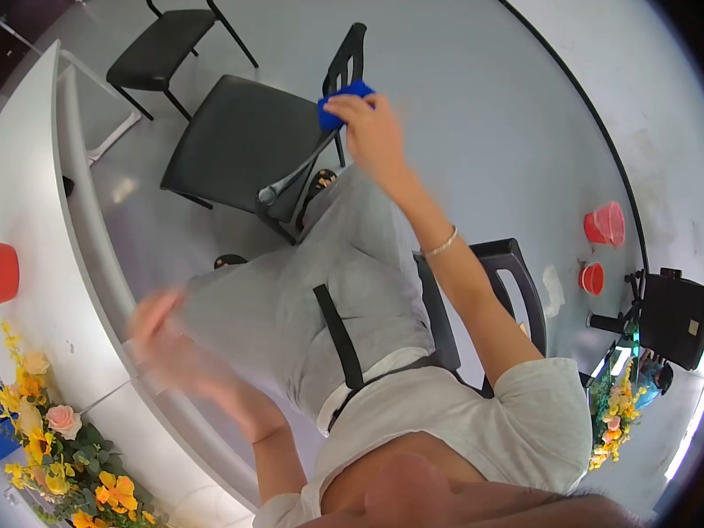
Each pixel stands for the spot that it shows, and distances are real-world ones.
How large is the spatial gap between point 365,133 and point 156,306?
29.7 centimetres

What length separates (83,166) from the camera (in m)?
0.420

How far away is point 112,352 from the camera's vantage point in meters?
0.312

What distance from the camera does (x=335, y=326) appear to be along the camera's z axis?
551 mm

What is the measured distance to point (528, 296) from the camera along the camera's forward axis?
0.404 meters

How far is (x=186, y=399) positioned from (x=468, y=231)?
167.2 centimetres

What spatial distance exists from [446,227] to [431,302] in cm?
36.4

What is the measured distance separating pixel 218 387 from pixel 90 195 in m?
0.638

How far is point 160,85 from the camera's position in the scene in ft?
1.910

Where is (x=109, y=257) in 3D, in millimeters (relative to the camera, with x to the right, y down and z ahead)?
(-545, -16, 438)

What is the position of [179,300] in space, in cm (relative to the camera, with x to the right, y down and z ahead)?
(-12.5, 2.7, 16.9)

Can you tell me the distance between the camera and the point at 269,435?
34.6cm

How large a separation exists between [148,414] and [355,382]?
380mm

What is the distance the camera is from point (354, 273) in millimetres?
576

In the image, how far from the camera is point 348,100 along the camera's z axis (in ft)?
1.064

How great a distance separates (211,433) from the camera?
0.470m

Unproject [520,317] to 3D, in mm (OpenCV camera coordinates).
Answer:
(317, 96, 434)
